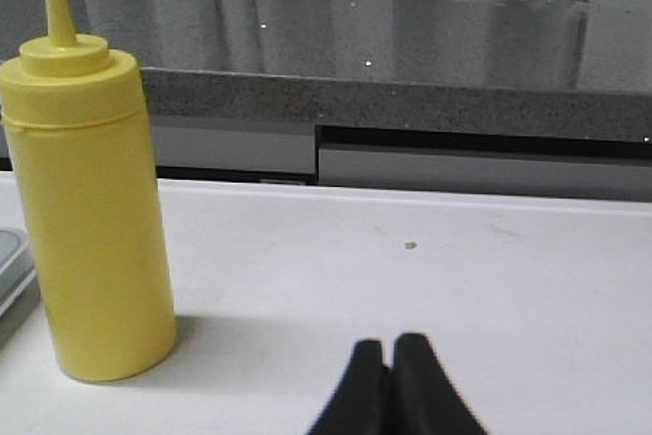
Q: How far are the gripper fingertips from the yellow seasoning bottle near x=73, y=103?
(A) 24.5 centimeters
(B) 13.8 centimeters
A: (A)
